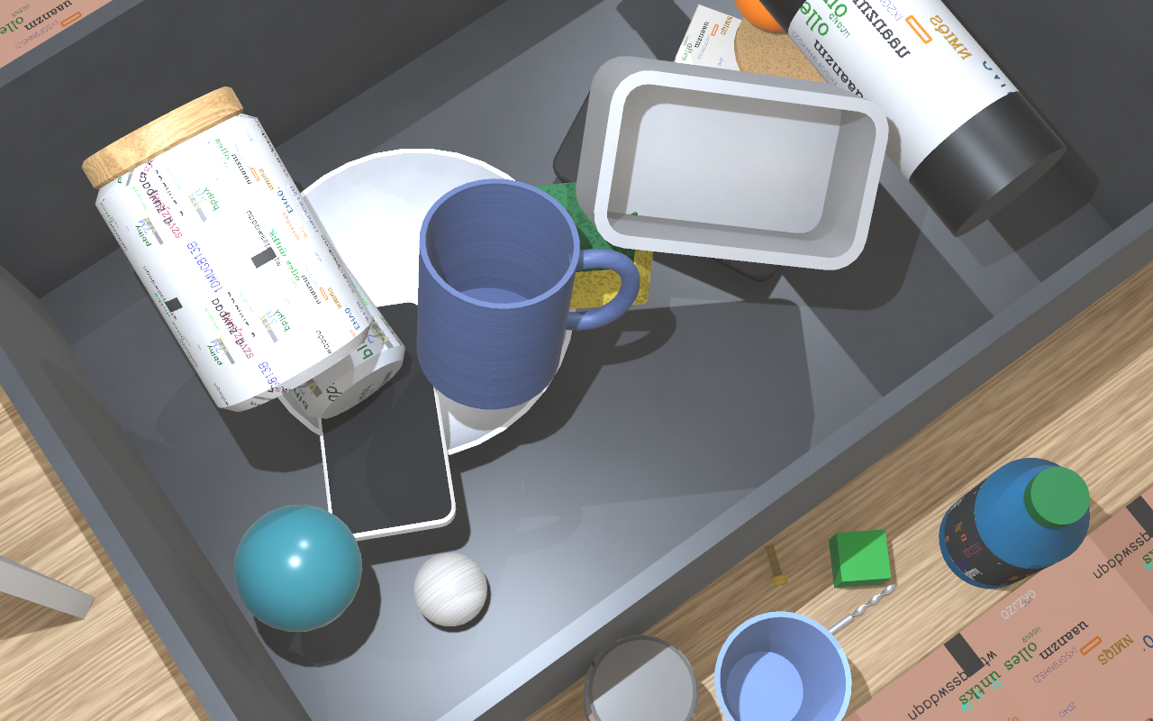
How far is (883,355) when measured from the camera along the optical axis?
0.924 metres

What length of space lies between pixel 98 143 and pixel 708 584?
0.434 meters

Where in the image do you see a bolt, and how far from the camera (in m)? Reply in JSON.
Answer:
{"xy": [775, 567], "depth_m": 0.885}

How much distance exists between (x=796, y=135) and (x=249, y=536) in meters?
0.366

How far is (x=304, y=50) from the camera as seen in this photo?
0.888 metres

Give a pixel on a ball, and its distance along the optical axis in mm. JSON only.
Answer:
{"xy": [450, 588], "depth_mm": 843}

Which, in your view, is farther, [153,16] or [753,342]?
[753,342]

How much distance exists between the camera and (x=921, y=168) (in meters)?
0.808

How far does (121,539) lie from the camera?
0.677 metres

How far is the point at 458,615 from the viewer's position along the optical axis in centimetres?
84.8

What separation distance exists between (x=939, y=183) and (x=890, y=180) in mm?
156

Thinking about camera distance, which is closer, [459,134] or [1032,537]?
[1032,537]

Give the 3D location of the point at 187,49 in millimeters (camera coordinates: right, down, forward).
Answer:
(-213, -170, 812)

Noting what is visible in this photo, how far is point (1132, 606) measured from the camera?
5.913 ft

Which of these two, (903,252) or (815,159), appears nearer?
(815,159)

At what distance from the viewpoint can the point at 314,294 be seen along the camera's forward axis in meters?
0.708

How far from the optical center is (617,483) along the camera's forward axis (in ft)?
2.962

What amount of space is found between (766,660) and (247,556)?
1.021 ft

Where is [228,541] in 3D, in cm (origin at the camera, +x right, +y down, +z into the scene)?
(-21.0, 10.9, 89.5)
